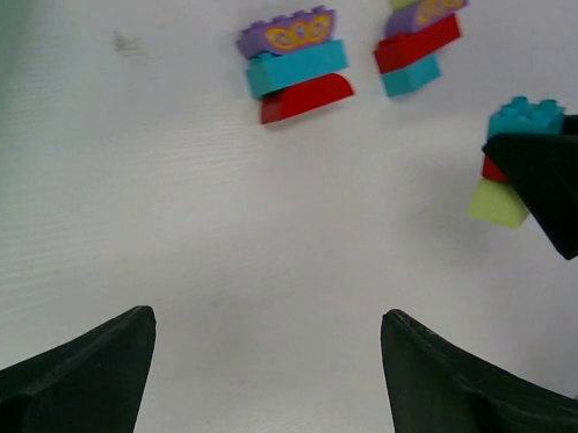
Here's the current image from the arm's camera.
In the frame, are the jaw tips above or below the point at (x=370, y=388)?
The jaw tips appear above the point at (x=370, y=388) in the frame.

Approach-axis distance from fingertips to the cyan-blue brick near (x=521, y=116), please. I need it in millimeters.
The forward offset of the cyan-blue brick near (x=521, y=116) from the gripper's fingertips along the approach axis is 146 millimeters.

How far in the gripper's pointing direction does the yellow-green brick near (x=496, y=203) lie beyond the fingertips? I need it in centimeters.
Looking down the gripper's axis, the fingertips are behind the yellow-green brick near (x=496, y=203) by 12.3 centimeters.

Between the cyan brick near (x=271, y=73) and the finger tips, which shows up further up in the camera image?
In the camera image, the cyan brick near (x=271, y=73) appears further up.

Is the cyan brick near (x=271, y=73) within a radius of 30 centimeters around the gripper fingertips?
yes

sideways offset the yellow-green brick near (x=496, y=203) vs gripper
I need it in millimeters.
Compared with the fingertips, the yellow-green brick near (x=496, y=203) sits off to the side by 136 millimeters to the right.

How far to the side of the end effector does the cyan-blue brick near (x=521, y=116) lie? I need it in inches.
The side offset from the fingertips to the cyan-blue brick near (x=521, y=116) works out to 5.5 inches to the right.

